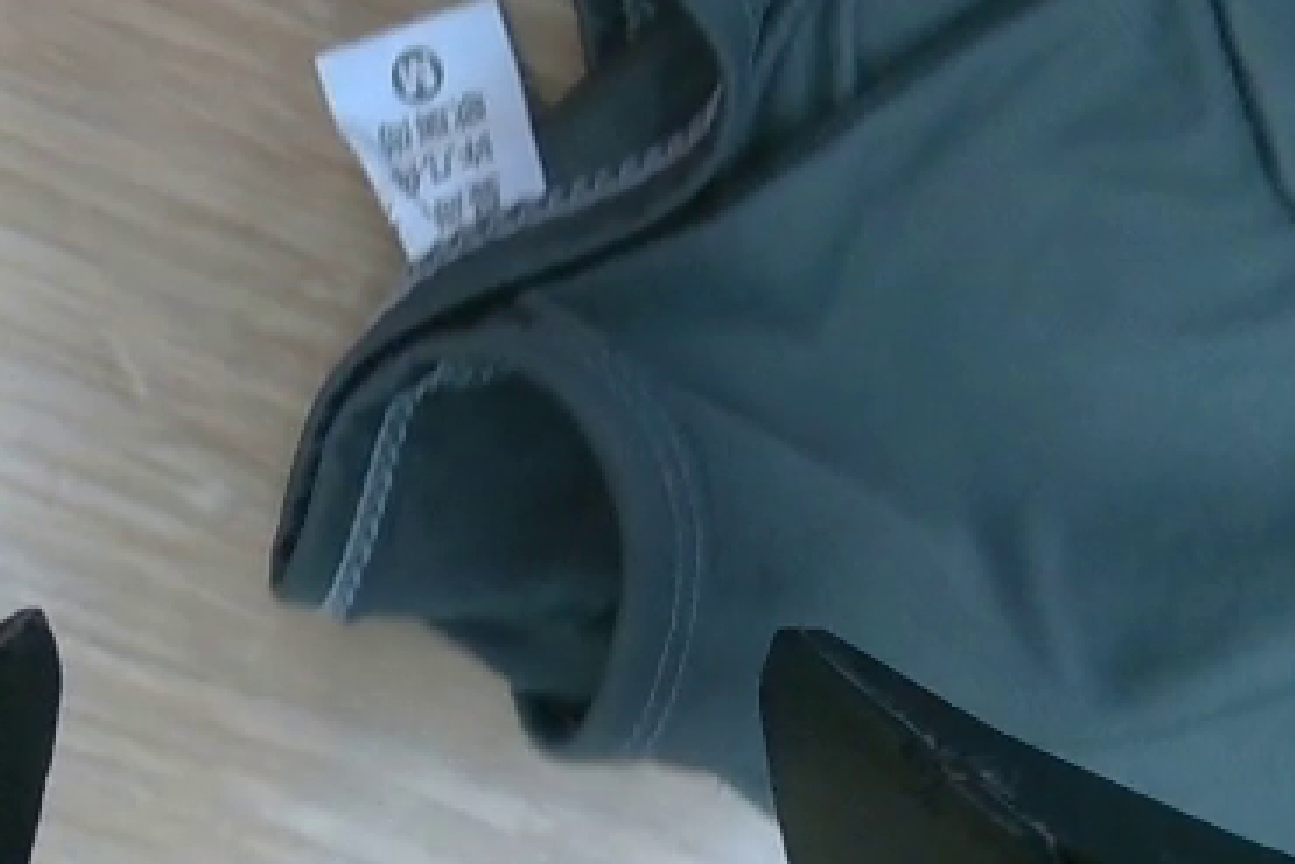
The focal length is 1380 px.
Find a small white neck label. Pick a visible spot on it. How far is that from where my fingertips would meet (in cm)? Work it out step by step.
Where the fingertips would meet: pixel (420, 659), depth ≈ 14.9 cm
Small white neck label: pixel (428, 96), depth ≈ 18.0 cm
Forward = object depth - fingertip depth = 18.0 - 14.9 = 3.1 cm
Right of the fingertips ≈ 0.0 cm
Down from the fingertips ≈ -7.0 cm
Distance = √(forward² + right² + down²) = √(3.1² + 0.0² + (-7.0)²) = 7.7 cm
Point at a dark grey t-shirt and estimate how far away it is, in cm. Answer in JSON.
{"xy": [1027, 292], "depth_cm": 18.3}
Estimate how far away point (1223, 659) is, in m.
0.191
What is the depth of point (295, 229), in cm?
18.5
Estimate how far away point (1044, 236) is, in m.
0.181
